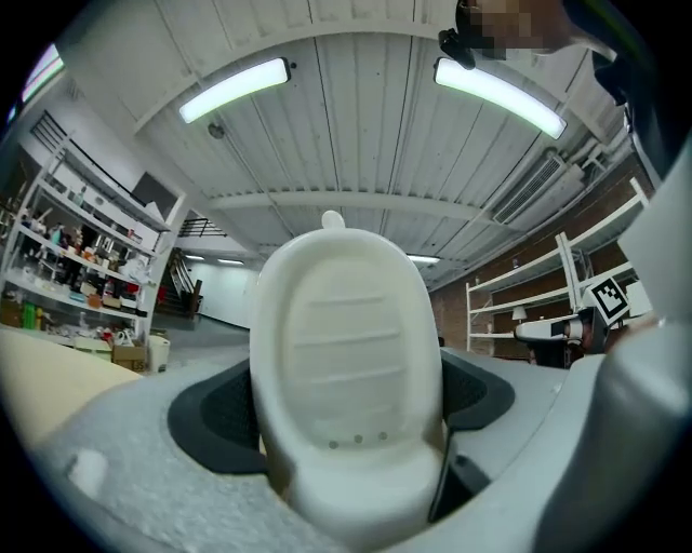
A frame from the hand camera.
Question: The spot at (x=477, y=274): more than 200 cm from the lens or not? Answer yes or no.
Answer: Yes

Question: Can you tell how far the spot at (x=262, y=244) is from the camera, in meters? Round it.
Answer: ~4.22 m

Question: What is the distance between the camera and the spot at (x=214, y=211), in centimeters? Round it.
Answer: ~261 cm

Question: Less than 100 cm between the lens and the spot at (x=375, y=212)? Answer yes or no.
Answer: No

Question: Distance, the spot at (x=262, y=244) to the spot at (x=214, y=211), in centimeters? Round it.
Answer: ~169 cm

